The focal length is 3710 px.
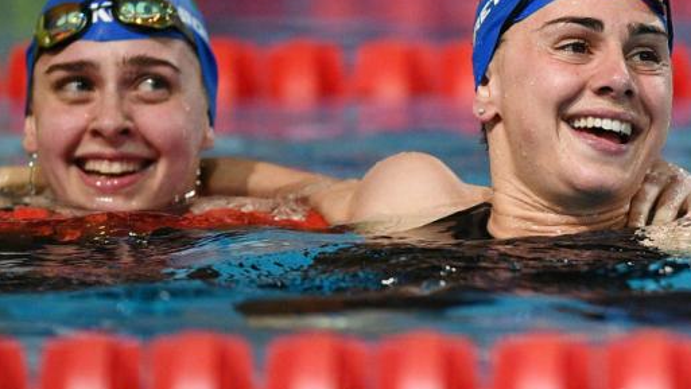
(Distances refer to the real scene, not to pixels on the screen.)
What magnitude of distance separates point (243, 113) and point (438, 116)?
0.86 m

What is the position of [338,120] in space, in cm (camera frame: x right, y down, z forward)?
(-3, -30, 1498)

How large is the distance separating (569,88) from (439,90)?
764 cm

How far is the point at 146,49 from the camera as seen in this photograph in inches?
387

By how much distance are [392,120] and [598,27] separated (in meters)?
6.34

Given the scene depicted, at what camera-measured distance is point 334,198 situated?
32.7ft

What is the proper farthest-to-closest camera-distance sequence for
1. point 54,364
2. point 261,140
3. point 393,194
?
point 261,140 → point 393,194 → point 54,364

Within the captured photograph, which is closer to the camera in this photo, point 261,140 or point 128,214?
point 128,214

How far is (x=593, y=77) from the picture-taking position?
840 centimetres

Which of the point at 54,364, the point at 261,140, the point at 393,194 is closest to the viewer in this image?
the point at 54,364

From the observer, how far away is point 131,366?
25.4 feet

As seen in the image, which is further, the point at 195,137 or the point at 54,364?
the point at 195,137

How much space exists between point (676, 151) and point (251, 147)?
1.60 meters

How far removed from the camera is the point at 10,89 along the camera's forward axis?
52.9ft

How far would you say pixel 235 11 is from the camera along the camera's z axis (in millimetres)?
20073

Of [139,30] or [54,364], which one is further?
[139,30]

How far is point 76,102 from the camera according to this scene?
32.1 feet

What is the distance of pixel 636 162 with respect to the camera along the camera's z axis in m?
8.44

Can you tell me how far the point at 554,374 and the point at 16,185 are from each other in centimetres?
349

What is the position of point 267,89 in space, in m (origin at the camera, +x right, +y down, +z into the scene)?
(-0.34, -0.46, 16.21)

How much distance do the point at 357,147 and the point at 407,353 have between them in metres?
5.98

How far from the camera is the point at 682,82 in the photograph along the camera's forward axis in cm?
1560

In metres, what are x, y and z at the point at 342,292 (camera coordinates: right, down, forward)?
(-0.01, 0.22, 8.42)
